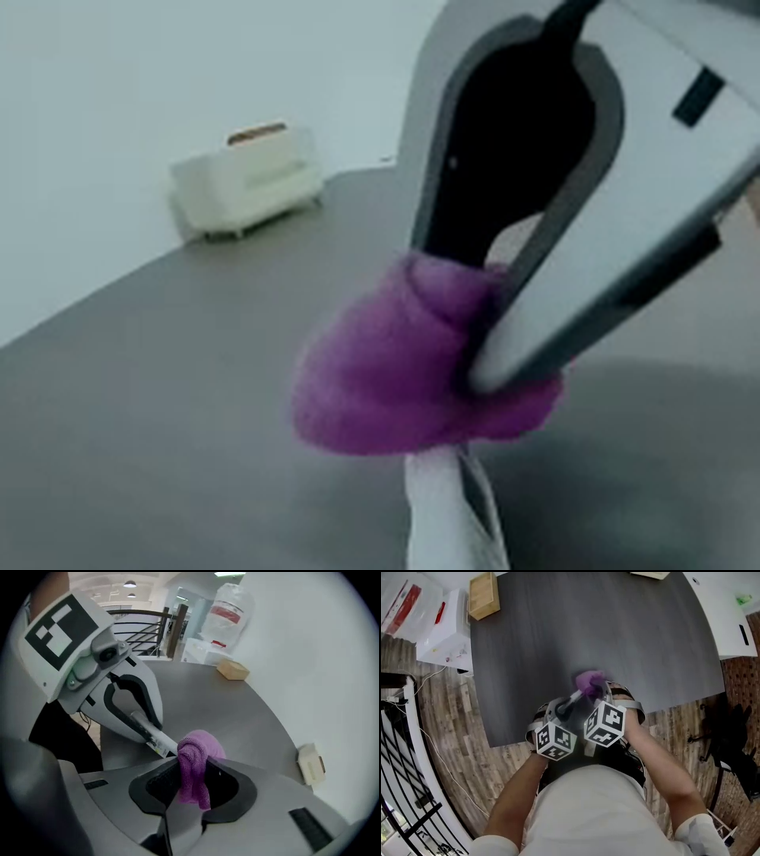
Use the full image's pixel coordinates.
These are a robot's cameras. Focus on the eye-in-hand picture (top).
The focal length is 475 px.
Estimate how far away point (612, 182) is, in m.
0.091
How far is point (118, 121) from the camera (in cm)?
57.5
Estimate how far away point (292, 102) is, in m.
0.866
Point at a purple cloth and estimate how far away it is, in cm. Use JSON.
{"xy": [397, 365], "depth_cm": 11.7}
